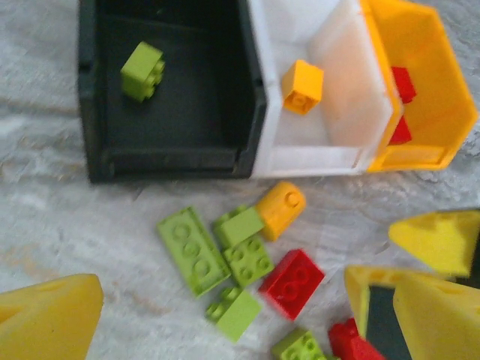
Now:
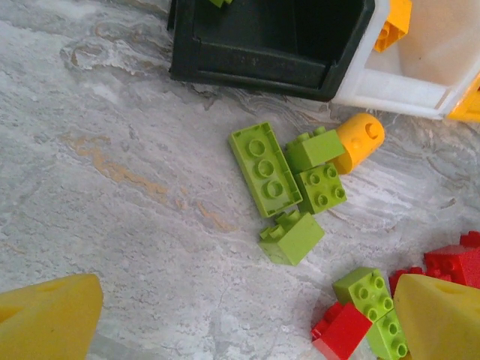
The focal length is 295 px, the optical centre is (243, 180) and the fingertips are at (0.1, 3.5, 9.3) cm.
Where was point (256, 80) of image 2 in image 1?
[173, 174]
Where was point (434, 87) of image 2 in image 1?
[347, 149]
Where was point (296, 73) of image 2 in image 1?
[210, 161]
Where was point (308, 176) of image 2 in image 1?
[232, 253]
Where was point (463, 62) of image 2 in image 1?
[369, 125]
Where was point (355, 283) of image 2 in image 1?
[287, 349]
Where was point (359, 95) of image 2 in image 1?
[275, 170]
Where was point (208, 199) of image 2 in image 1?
[140, 286]
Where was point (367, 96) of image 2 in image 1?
[283, 169]
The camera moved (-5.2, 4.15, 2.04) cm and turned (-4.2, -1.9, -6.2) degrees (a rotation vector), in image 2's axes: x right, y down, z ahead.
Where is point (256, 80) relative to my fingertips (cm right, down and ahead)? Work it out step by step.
Match in image 1: (173, 174)
Lens distortion: small
Corrected for the turn = (173, 174) rotated by (4.2, 1.9, 6.2) degrees = (185, 145)
Parallax in x = 185 - 256 = -71 px
Pixels from centre = 185 - 243 = -58 px
Depth = (focal length * move right - pixels from centre * move ahead) / parallax = (295 * (-5.2) - (-58) * 2.04) / (-71) = (-1534 - (-118.32)) / (-71) = -1415.68 / (-71) = 19.9 cm
Right of the camera = (x - centre x) * depth / focal length = (256 - 243) * 19.9 / 295 = 0.9 cm
Down from the camera = (y - centre y) * depth / focal length = (80 - 180) * 19.9 / 295 = -6.7 cm
From the fingertips = (right, down, depth) - fingertips = (0.9, -6.7, 19.9) - (0.1, 3.5, 9.3) = (0.8, -10.2, 10.6) cm
Between the fingers? no
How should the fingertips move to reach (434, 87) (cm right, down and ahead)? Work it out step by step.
Match in image 1: (347, 149)
Lens distortion: small
Corrected for the turn = (347, 149) rotated by (4.2, 1.9, 6.2) degrees = (363, 139)
Parallax in x = 363 - 434 = -71 px
Pixels from centre = 363 - 243 = 120 px
Depth = (focal length * move right - pixels from centre * move ahead) / parallax = (295 * (-5.2) - 120 * 2.04) / (-71) = (-1534 - 244.8) / (-71) = -1778.8 / (-71) = 25.1 cm
Right of the camera ≈ 16.5 cm
Down from the camera ≈ -8.0 cm
From the fingertips = (right, down, depth) - fingertips = (16.5, -8.0, 25.1) - (0.1, 3.5, 9.3) = (16.4, -11.5, 15.8) cm
Between the fingers? no
